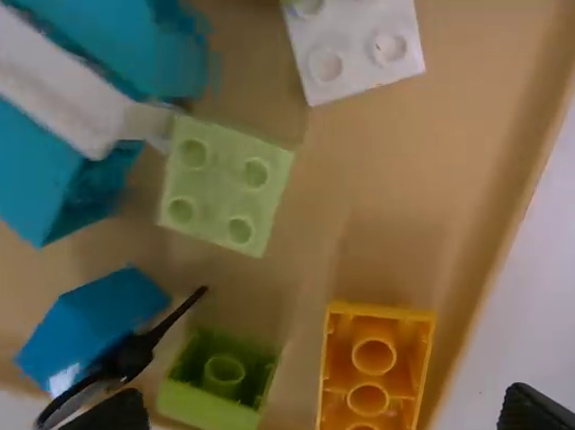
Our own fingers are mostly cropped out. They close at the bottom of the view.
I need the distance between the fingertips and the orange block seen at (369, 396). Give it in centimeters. I estimate 4.0 cm.
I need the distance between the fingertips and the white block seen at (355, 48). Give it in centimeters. I estimate 8.9 cm.
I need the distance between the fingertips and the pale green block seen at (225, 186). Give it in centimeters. I estimate 6.1 cm.
